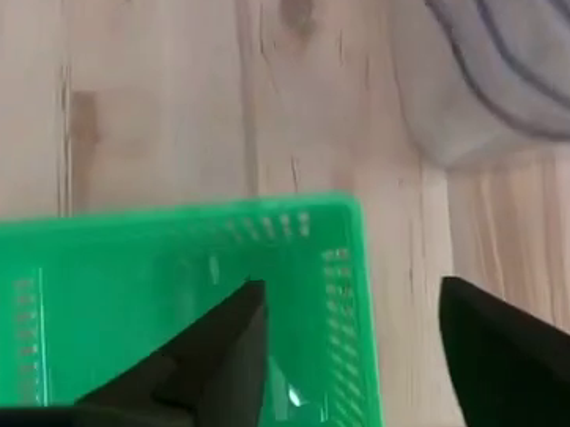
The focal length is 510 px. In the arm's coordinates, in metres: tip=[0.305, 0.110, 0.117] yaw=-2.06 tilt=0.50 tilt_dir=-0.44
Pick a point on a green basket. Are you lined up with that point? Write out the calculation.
Green basket: pixel (54, 297)
Spot straight below the gripper: (340, 291)
Error right in the picture ≈ -0.133 m
Error up in the picture ≈ -0.003 m
Picture right, in the arm's axes = (cos(yaw), sin(yaw)) = (cos(-2.06), sin(-2.06)) = (-0.470, -0.883)
Picture up, in the arm's axes = (-sin(yaw), cos(yaw)) = (0.883, -0.470)
Move = error right · picture right + error up · picture up = -0.133 · (-0.470, -0.883) + (-0.003) · (0.883, -0.470) = (0.060, 0.119) m
Target = tip + move = (0.305, 0.110) + (0.060, 0.119) = (0.365, 0.229) m
Distance to move = √(0.060² + 0.119²) = 0.133 m
Lined up (within 0.02 m)? 0.133 ≥ 0.02, so no
